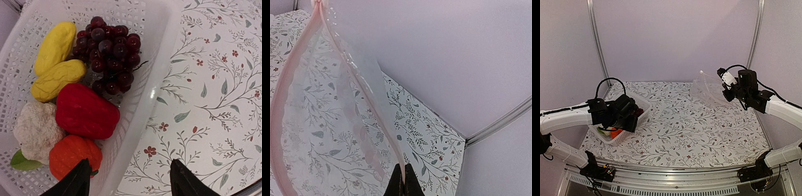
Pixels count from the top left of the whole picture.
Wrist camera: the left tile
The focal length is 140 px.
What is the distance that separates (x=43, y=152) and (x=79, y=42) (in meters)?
0.178

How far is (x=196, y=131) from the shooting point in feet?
0.686

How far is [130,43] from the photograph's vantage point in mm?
181

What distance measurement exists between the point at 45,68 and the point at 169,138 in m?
0.236

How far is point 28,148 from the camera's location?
0.521 feet

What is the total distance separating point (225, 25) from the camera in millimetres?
233

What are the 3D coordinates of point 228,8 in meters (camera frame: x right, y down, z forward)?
(0.245, -0.218, 0.239)

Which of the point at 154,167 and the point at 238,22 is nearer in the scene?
the point at 154,167

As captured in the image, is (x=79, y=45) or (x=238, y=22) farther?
(x=238, y=22)

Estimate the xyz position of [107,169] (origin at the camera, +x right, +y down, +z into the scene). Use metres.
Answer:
(-0.038, 0.127, 0.215)

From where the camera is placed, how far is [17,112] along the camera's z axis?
25.8cm

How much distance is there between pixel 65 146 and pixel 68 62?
0.124 meters

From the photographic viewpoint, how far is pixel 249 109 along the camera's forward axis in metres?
0.200

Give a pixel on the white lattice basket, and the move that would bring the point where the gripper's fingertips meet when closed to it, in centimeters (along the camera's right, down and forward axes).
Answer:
(160,61), offset (5.2, -11.3, 14.1)

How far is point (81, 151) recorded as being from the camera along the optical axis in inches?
6.41

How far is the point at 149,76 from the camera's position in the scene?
233 mm

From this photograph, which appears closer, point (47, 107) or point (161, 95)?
point (47, 107)

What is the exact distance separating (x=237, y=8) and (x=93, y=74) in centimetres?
39.5
